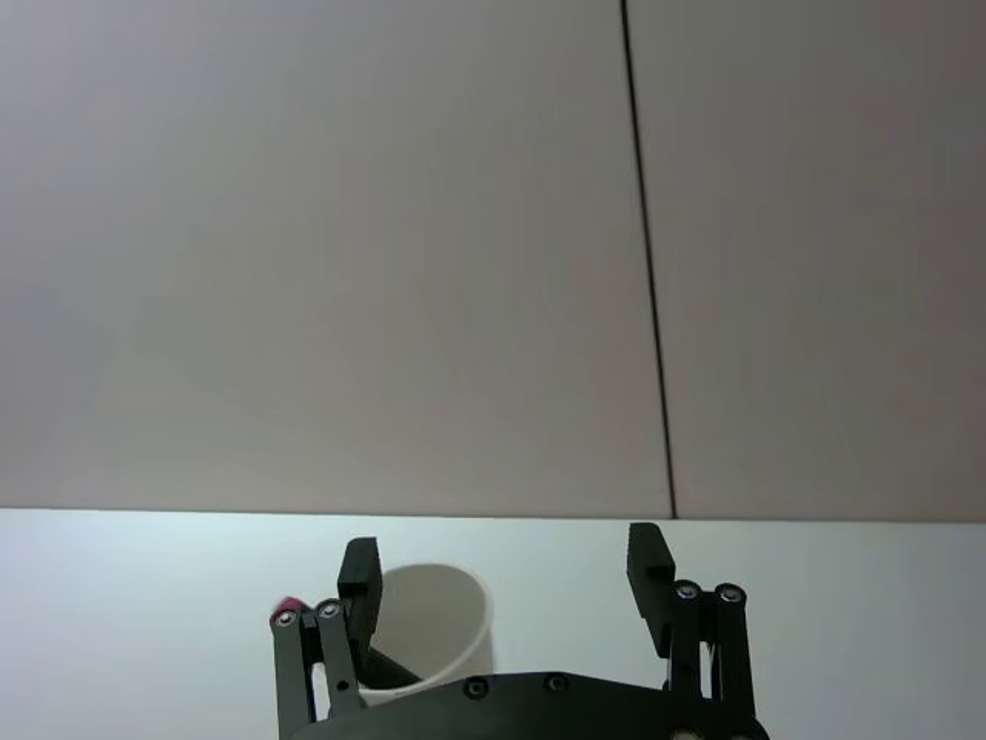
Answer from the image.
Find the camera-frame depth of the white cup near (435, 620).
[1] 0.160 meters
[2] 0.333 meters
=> 2
